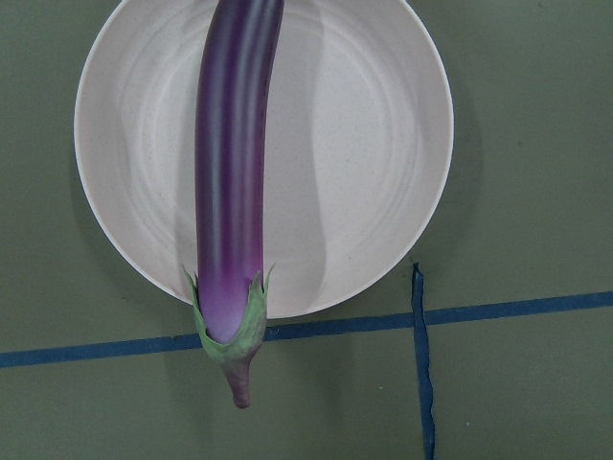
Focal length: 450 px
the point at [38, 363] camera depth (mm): 303
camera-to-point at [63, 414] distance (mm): 305
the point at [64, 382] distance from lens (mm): 304
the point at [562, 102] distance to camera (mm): 297
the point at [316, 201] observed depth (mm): 294
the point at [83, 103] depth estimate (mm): 268
